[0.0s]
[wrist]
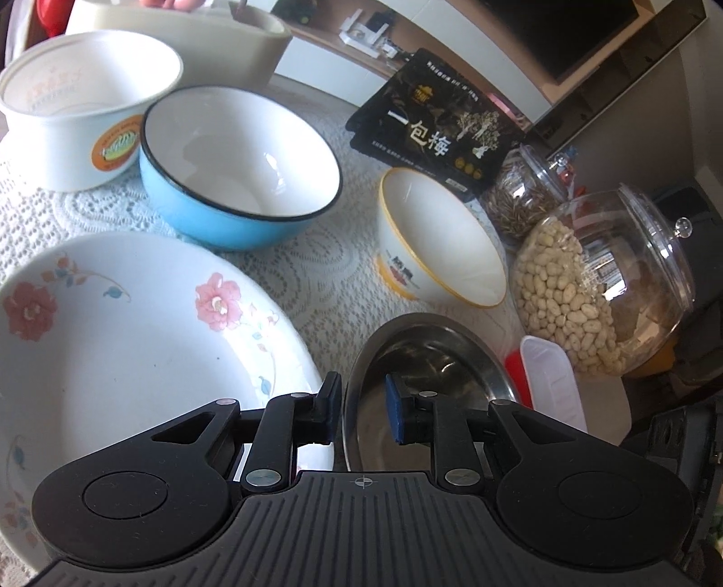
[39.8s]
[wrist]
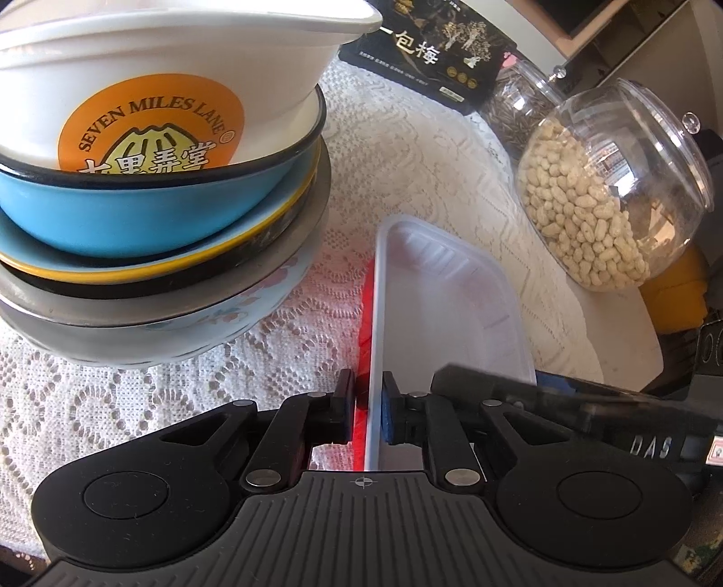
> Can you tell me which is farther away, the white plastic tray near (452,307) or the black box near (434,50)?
The black box, I'd say.
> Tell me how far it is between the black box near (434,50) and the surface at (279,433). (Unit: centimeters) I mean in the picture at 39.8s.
I get 51.0cm.
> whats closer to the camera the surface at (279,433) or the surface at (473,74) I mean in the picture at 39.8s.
The surface at (279,433).
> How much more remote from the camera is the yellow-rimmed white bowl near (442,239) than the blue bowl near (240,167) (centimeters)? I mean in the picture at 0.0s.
Looks like 10.9cm.
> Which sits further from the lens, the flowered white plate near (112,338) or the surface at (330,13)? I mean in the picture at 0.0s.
It's the surface at (330,13).
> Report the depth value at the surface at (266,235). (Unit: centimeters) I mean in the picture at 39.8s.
Around 10.7cm.
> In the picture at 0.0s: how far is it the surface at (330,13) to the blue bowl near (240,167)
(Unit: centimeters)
Around 169.6cm.
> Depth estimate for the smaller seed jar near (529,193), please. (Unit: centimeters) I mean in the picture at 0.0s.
Looks like 48.8cm.
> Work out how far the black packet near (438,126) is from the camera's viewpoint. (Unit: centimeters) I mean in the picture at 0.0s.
Somewhere near 41.2cm.
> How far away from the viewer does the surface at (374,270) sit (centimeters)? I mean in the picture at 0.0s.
Maybe 31.0cm.
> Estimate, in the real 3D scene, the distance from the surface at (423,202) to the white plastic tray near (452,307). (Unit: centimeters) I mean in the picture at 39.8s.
About 11.2cm.
